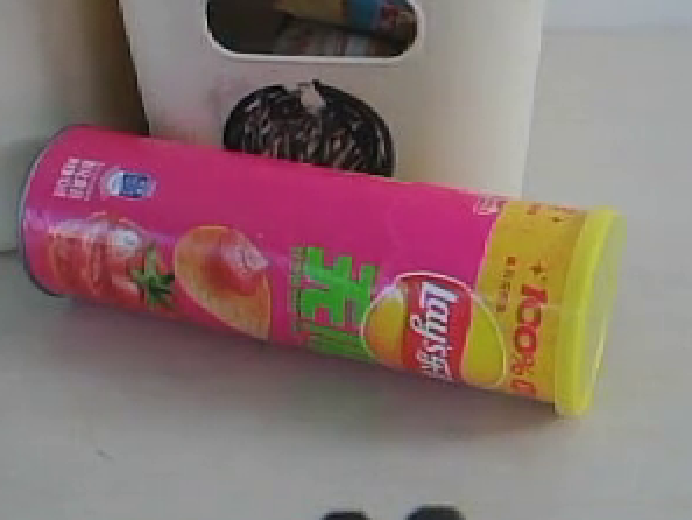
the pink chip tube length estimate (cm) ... 21.2
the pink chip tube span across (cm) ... 6.1
